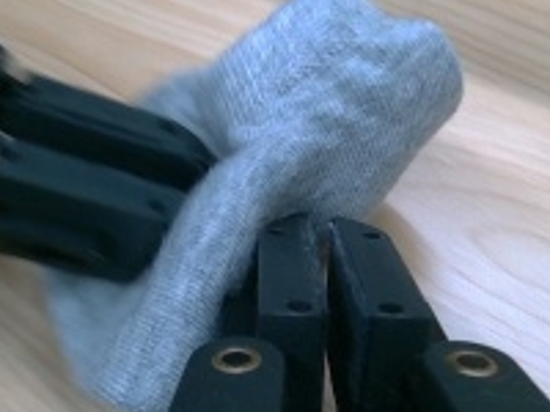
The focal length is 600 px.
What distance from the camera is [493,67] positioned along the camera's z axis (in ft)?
0.527

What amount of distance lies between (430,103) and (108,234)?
55 mm

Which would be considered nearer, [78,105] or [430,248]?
[78,105]

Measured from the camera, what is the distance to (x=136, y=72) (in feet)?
0.588

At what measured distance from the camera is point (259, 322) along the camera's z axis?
7.4cm

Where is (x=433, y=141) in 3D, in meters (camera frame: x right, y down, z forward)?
(0.039, -0.016, 0.149)

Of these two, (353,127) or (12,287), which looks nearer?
(353,127)

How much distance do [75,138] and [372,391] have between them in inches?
2.66

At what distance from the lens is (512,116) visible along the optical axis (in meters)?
0.150

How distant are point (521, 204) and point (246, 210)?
75 mm

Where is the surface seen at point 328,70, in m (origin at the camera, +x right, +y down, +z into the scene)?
(0.008, -0.020, 0.088)

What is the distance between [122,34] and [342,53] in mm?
122

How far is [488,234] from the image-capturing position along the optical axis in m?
0.132

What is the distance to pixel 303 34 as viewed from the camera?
0.090 m

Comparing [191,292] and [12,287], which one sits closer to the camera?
[191,292]

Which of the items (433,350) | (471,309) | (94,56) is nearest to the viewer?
(433,350)

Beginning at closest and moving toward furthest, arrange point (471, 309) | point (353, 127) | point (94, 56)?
1. point (353, 127)
2. point (471, 309)
3. point (94, 56)

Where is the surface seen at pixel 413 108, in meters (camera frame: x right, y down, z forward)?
(0.021, -0.015, 0.093)

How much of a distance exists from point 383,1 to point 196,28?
5.7 centimetres

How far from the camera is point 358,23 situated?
3.49 inches

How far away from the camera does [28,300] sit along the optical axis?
137mm

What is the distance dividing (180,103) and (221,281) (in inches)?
1.47

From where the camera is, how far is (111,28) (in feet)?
0.633
